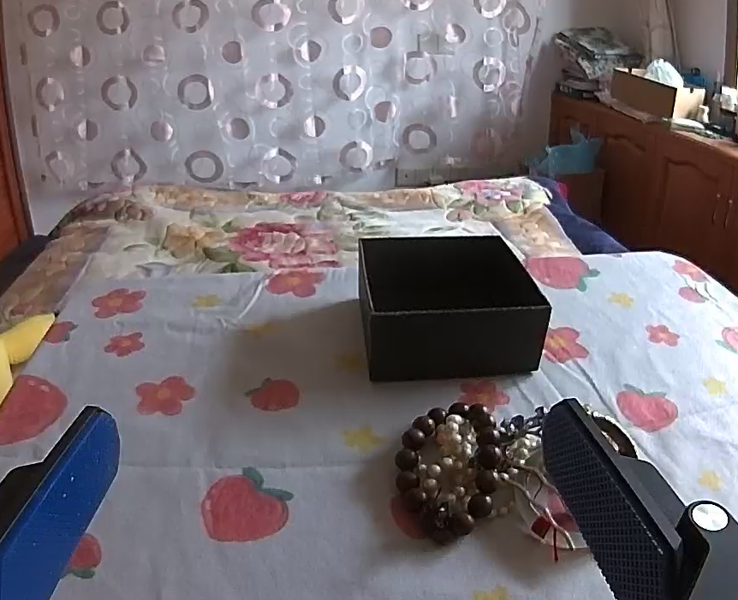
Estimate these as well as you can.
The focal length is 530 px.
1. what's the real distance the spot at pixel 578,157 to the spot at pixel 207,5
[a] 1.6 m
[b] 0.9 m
[a] 1.6 m
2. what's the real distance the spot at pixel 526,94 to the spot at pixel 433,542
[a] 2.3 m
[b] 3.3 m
[a] 2.3 m
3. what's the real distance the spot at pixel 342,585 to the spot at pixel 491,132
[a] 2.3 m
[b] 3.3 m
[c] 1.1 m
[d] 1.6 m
[a] 2.3 m
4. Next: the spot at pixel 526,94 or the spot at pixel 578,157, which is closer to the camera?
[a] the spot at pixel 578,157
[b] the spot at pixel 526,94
[a] the spot at pixel 578,157
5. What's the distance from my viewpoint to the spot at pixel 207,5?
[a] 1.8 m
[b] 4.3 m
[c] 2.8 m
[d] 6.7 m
[a] 1.8 m
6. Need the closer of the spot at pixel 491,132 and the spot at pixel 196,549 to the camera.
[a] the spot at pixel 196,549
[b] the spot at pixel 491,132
[a] the spot at pixel 196,549
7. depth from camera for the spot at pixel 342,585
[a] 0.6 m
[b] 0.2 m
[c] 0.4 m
[b] 0.2 m
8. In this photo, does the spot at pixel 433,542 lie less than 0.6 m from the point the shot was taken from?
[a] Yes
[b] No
[a] Yes
